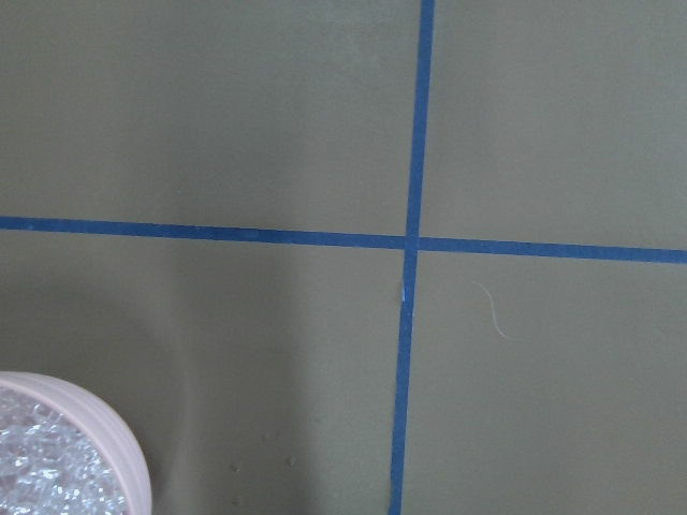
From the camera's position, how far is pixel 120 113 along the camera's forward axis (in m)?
0.37

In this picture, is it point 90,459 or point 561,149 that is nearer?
point 90,459

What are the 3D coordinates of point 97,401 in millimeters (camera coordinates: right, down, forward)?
(-164, 97, 329)

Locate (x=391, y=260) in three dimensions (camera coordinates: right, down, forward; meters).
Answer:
(0.035, 0.003, 0.376)

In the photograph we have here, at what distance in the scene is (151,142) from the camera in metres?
0.38

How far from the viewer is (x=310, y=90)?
37.2 cm

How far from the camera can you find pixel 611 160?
371 mm

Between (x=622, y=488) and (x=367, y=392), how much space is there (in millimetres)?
211

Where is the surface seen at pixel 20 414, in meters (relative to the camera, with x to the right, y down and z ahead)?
(-0.226, 0.111, 0.345)

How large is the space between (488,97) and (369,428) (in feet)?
0.88

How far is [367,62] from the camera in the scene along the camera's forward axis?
37.0 centimetres

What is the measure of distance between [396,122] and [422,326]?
0.15 metres

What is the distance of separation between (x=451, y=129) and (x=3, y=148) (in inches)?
13.37

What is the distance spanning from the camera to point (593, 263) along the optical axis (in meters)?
0.38

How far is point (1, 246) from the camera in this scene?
37.9cm

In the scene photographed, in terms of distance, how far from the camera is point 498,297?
377 mm

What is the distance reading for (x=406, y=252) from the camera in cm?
37.6

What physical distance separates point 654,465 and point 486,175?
0.26 meters

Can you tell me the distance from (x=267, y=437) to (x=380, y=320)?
0.413 feet

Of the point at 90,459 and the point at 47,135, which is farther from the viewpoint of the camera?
the point at 47,135

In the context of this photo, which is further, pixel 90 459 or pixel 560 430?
pixel 560 430
